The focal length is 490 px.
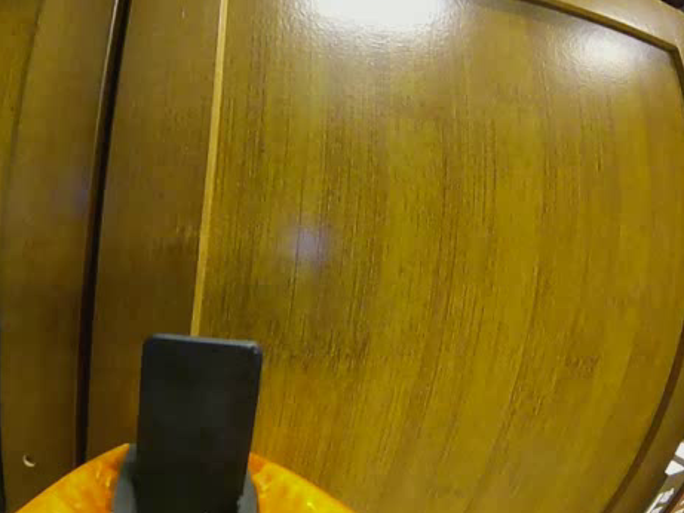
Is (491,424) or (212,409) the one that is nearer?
(212,409)

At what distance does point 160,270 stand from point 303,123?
0.076m

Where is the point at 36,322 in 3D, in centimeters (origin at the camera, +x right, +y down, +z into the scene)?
(-11.3, 3.1, 15.1)

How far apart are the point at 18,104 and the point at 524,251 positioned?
20.9 cm

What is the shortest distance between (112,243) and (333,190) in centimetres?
8.0

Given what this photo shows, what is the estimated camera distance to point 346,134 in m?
0.162

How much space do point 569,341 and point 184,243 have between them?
16.0 cm

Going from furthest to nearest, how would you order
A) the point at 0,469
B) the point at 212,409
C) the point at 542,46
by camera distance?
the point at 542,46 → the point at 0,469 → the point at 212,409

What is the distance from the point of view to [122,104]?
0.149 m

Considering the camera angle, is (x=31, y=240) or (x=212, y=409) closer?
(x=212, y=409)

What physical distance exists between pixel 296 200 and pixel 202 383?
0.076m

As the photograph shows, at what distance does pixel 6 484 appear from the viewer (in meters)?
0.148

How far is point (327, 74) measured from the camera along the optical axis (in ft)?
0.525

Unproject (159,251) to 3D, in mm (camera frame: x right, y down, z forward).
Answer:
(-61, -2, 151)

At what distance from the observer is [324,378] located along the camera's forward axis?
0.537 ft

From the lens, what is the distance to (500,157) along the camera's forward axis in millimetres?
172

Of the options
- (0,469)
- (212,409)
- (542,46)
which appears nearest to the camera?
(212,409)

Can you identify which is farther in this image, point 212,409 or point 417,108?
point 417,108

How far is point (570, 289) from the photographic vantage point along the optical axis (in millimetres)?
180

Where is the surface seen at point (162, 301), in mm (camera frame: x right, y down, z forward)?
(-60, 18, 151)

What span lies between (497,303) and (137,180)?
0.141m

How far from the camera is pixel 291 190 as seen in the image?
159mm

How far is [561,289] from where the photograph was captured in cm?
17.9
